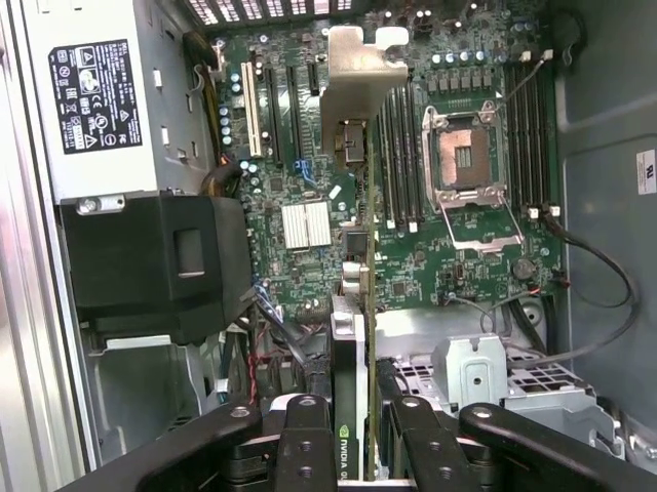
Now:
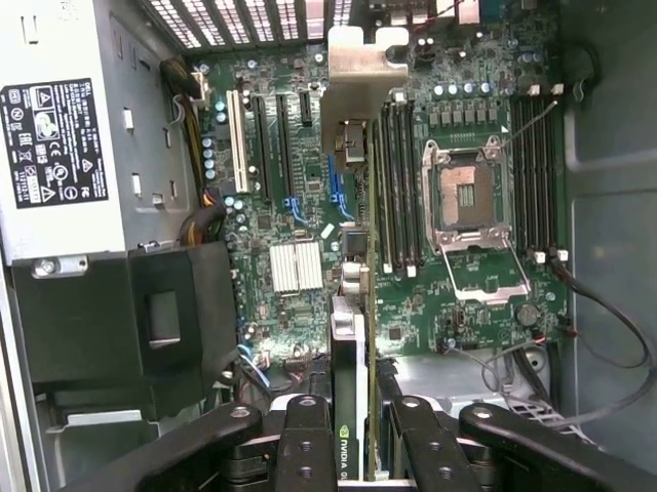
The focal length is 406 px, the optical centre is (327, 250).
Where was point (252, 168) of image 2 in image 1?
[264, 134]
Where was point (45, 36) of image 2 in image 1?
[87, 5]
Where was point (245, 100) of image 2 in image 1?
[258, 72]
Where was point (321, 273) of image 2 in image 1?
[330, 231]
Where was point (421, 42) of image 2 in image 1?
[419, 14]
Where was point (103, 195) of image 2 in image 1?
[137, 141]
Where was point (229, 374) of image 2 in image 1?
[245, 320]
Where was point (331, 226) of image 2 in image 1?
[338, 187]
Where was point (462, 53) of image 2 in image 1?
[458, 24]
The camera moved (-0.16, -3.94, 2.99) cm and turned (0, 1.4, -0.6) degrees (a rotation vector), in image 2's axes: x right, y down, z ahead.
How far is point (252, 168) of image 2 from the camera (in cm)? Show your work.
Match in image 1: (264, 134)
Lens distortion: small
Without the rotation = (264, 134) rotated by (0, -1.4, 0.6) degrees = (255, 133)
Shift in y = 133 - 168 = -35 px
Pixels from centre = 133 - 250 = -117 px
Depth = (focal length · move down - pixels from centre · move ahead) / shift = (406 · (-3.94) - (-117) · 2.99) / (-35) = (-1599.64 - (-349.83)) / (-35) = -1249.81 / (-35) = 35.7 cm
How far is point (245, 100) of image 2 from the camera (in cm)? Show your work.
Match in image 1: (258, 72)
Lens distortion: small
Without the rotation = (258, 72) rotated by (0, -1.4, 0.6) degrees = (250, 70)
Shift in y = 70 - 100 = -30 px
Pixels from centre = 70 - 250 = -180 px
Depth = (focal length · move down - pixels from centre · move ahead) / shift = (406 · (-3.94) - (-180) · 2.99) / (-30) = (-1599.64 - (-538.2)) / (-30) = -1061.44 / (-30) = 35.4 cm
